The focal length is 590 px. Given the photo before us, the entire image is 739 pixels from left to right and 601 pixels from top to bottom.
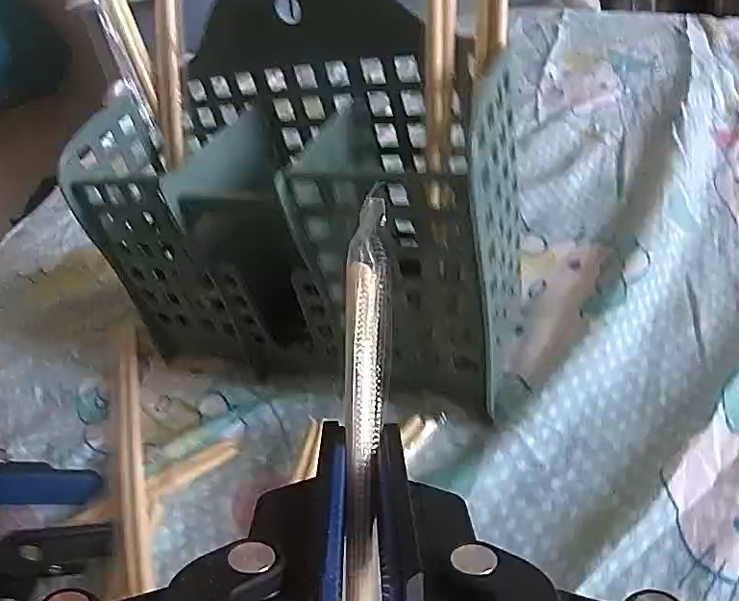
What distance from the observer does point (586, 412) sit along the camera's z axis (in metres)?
0.212

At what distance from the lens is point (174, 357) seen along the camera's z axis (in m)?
0.287

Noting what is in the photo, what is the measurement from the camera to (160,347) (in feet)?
0.932

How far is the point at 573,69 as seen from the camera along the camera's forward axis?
42.3 cm

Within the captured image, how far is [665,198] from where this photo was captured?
279mm

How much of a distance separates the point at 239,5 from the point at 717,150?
285 millimetres

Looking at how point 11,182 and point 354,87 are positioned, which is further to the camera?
point 11,182

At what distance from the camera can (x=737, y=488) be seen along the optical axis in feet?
0.559

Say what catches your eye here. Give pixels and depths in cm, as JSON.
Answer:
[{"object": "green perforated utensil caddy", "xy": [307, 233], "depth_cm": 19.4}]

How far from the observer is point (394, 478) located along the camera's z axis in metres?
0.100

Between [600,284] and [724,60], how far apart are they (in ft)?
0.989

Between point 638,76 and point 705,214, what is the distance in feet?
0.581

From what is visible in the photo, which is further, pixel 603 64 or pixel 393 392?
pixel 603 64

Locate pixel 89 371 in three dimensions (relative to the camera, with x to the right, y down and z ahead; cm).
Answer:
(-15.0, 3.8, 29.1)

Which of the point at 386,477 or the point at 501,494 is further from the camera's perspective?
the point at 501,494

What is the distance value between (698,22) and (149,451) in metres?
0.579

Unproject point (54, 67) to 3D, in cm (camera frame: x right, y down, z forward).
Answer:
(-63.1, -46.7, 99.9)

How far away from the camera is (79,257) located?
0.370 meters
